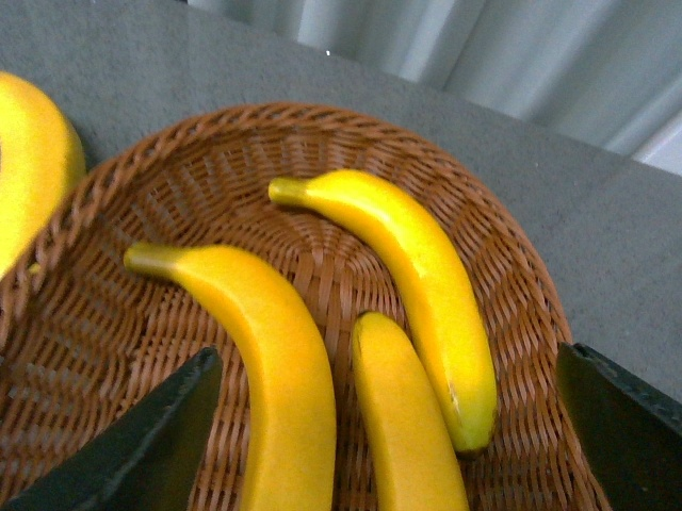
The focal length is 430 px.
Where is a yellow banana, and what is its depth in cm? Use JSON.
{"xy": [360, 201], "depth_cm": 26.3}
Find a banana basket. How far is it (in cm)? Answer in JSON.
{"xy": [93, 334], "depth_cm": 19.4}
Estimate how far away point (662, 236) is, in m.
0.41
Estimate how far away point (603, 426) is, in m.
0.09
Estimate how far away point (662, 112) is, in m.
0.45
